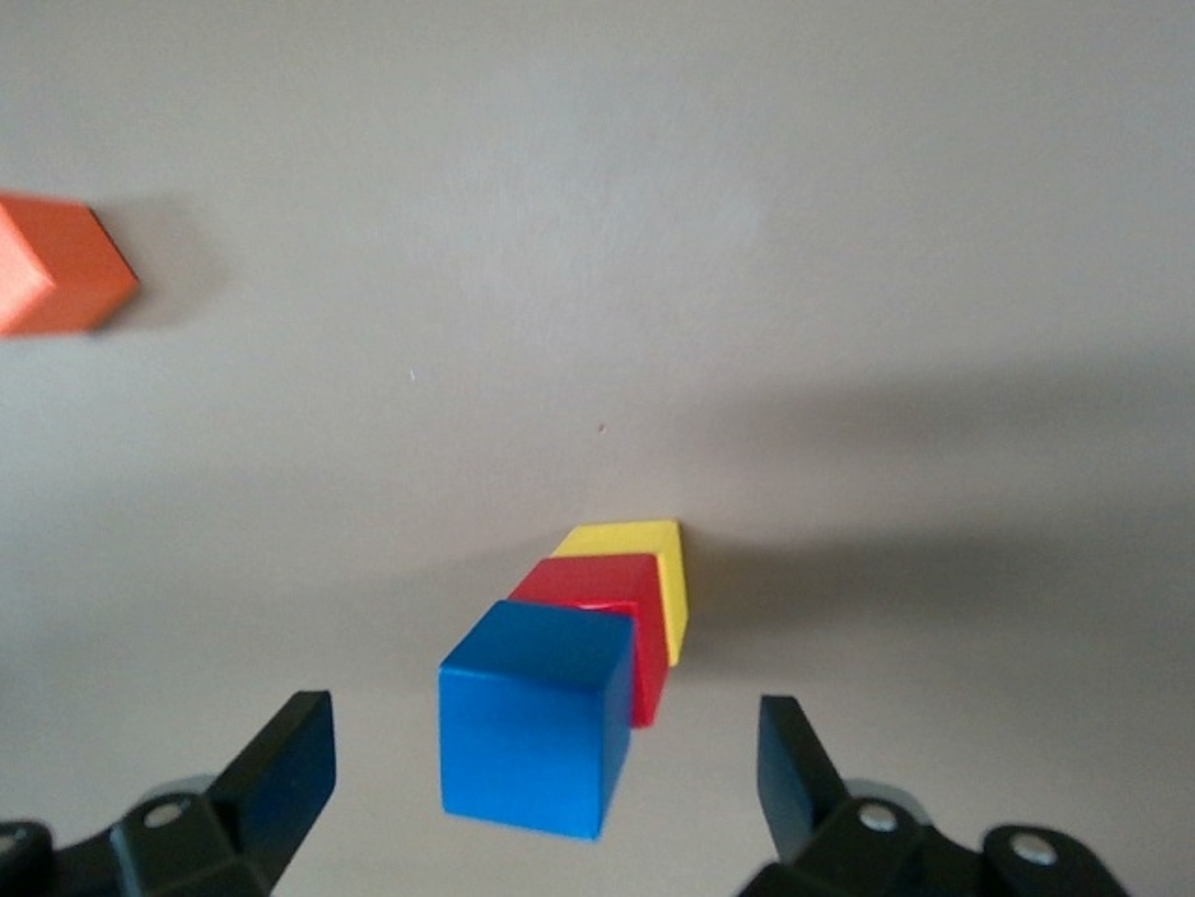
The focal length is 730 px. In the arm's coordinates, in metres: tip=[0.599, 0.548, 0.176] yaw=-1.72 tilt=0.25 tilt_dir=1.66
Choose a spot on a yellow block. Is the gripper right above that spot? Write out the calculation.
Yellow block: at (645, 537)
Spot straight below the gripper: (599, 635)
Offset right in the image: about -0.006 m, ignoring height (the point only appears right of the landing spot because of the viewpoint)
Offset up in the image: about -0.004 m
Image right, in the arm's axes = (cos(yaw), sin(yaw)) = (cos(-1.72), sin(-1.72)) = (-0.149, -0.989)
Image up, in the arm's axes = (-sin(yaw), cos(yaw)) = (0.989, -0.149)
Move = offset right * image right + offset up * image up = -0.006 * (-0.149, -0.989) + (-0.004) * (0.989, -0.149) = (-0.003, 0.007) m
Goal = tip + move = (0.599, 0.548) + (-0.003, 0.007) = (0.596, 0.555) m
Distance to move = sqrt((-0.003)^2 + 0.007^2) = 0.008 m
Lined up (within 0.02 m)? 0.008 < 0.02, so yes
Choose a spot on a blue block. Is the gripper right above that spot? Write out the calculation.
Blue block: at (536, 683)
Spot straight below the gripper: (599, 635)
Offset right in the image: about -0.012 m
Offset up in the image: about -0.004 m
Image right, in the arm's axes = (cos(yaw), sin(yaw)) = (cos(-1.72), sin(-1.72)) = (-0.149, -0.989)
Image up, in the arm's axes = (-sin(yaw), cos(yaw)) = (0.989, -0.149)
Move = offset right * image right + offset up * image up = -0.012 * (-0.149, -0.989) + (-0.004) * (0.989, -0.149) = (-0.002, 0.012) m
Goal = tip + move = (0.599, 0.548) + (-0.002, 0.012) = (0.597, 0.560) m
Distance to move = sqrt((-0.002)^2 + 0.012^2) = 0.012 m
Lined up (within 0.02 m)? 0.012 < 0.02, so yes
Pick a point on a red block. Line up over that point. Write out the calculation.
Red block: at (611, 583)
Spot straight below the gripper: (599, 635)
Offset right in the image: about -0.009 m
Offset up in the image: about -0.003 m
Image right, in the arm's axes = (cos(yaw), sin(yaw)) = (cos(-1.72), sin(-1.72)) = (-0.149, -0.989)
Image up, in the arm's axes = (-sin(yaw), cos(yaw)) = (0.989, -0.149)
Move = offset right * image right + offset up * image up = -0.009 * (-0.149, -0.989) + (-0.003) * (0.989, -0.149) = (-0.002, 0.009) m
Goal = tip + move = (0.599, 0.548) + (-0.002, 0.009) = (0.597, 0.557) m
Distance to move = sqrt((-0.002)^2 + 0.009^2) = 0.009 m
Lined up to begin with (within 0.02 m)? 0.009 < 0.02, so yes
